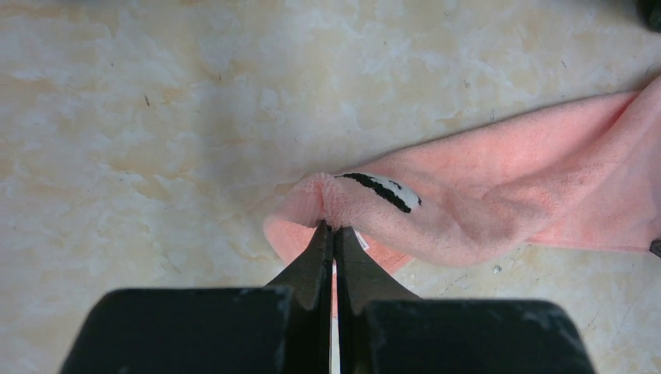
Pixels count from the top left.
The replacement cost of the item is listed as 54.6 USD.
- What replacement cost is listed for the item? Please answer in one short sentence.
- The listed replacement cost is 54.6 USD.
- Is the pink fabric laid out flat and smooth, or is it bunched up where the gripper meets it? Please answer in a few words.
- Bunched up at the gripper
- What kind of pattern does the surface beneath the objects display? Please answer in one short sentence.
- The surface has a mottled, marble-like pattern in cream and beige tones.
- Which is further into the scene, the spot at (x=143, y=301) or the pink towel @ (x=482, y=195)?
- The pink towel @ (x=482, y=195).
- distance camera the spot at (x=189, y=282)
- 10.4 inches.
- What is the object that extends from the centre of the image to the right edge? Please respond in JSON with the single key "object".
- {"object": "towel"}
